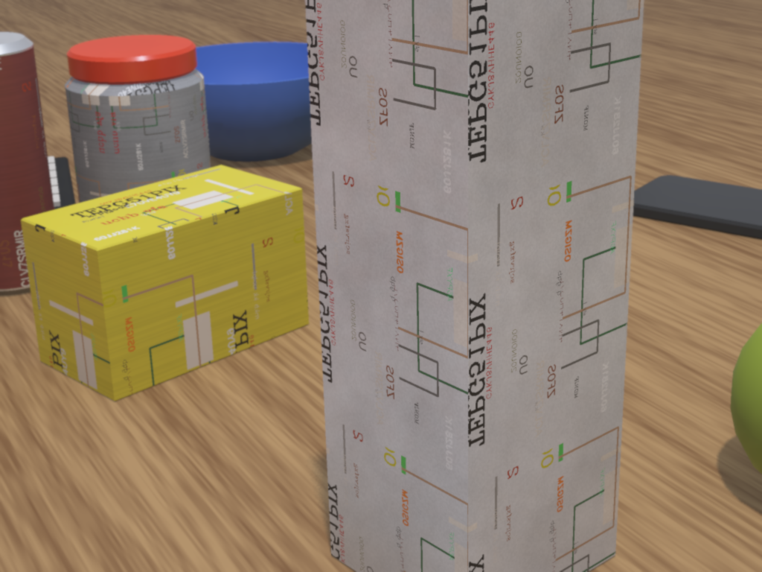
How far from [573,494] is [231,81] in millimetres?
654

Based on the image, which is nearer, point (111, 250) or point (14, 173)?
point (111, 250)

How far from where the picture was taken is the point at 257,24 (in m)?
1.460

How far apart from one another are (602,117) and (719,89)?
77.1 cm

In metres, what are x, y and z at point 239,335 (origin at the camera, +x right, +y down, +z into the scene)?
(-0.067, 0.024, 0.593)

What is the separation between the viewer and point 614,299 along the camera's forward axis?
38.9cm

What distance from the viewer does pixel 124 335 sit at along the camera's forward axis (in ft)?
1.787

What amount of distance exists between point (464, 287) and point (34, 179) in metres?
0.382

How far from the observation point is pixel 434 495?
14.91 inches

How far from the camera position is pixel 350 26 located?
13.82 inches

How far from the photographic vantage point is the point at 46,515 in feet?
1.523

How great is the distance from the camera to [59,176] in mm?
835

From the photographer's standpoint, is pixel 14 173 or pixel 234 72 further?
pixel 234 72

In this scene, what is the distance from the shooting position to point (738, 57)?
1.213m

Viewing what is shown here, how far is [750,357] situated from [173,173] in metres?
0.370

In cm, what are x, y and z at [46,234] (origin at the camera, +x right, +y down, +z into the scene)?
(-14.8, -2.3, 55.1)

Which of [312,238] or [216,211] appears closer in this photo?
[216,211]
